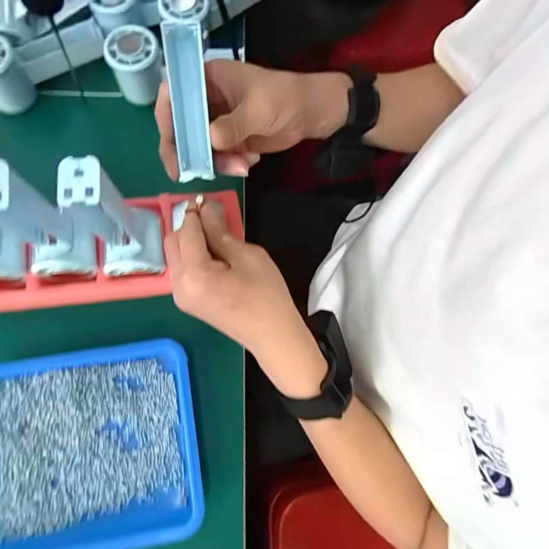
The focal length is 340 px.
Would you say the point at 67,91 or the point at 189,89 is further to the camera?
the point at 67,91

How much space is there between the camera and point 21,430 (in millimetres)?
295

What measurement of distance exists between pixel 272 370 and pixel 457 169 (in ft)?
0.641

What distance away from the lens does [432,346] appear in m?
0.238

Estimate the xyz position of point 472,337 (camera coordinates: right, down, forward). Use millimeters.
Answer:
(112, 36, 203)

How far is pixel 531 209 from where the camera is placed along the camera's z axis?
18.1 cm

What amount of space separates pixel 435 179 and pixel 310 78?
139 millimetres

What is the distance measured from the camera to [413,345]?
0.846 feet

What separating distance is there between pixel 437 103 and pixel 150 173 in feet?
1.144

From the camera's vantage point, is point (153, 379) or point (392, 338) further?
point (153, 379)

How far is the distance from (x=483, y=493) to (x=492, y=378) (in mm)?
74

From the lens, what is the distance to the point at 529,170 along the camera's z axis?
0.187 meters

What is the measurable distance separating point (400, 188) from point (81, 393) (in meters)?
0.354

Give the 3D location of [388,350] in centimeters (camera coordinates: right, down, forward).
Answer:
(9.3, 6.3, 28.9)

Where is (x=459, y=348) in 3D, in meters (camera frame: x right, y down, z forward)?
(0.110, 0.045, 0.213)

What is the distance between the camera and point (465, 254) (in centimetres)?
21.9

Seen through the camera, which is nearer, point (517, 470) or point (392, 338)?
point (517, 470)

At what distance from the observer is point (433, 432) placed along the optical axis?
0.241m

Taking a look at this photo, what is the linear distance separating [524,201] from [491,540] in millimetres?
194

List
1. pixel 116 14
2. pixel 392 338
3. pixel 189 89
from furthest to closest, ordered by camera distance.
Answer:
pixel 116 14, pixel 392 338, pixel 189 89

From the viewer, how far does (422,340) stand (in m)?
0.248

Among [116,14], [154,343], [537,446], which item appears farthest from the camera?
[116,14]

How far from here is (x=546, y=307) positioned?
0.167 metres
